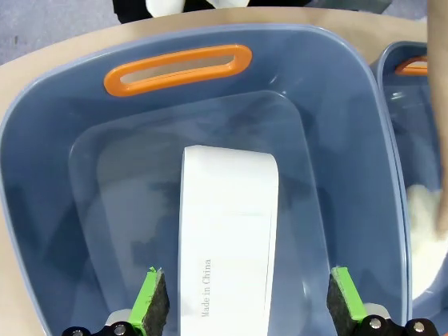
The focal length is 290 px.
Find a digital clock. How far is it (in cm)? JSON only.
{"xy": [228, 241], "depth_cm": 13.5}
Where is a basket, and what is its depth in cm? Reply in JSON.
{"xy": [52, 177], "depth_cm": 16.0}
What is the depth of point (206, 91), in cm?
19.1
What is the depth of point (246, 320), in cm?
13.9
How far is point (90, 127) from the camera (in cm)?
18.9
